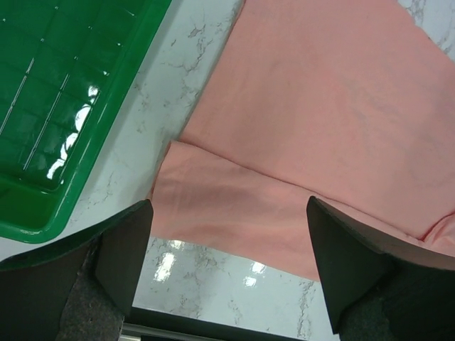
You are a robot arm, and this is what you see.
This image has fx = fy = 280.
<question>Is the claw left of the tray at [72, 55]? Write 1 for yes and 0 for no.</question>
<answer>0</answer>
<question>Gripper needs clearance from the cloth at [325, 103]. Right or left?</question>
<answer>left</answer>
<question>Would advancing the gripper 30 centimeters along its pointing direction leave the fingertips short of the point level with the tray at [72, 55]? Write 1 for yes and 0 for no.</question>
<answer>0</answer>
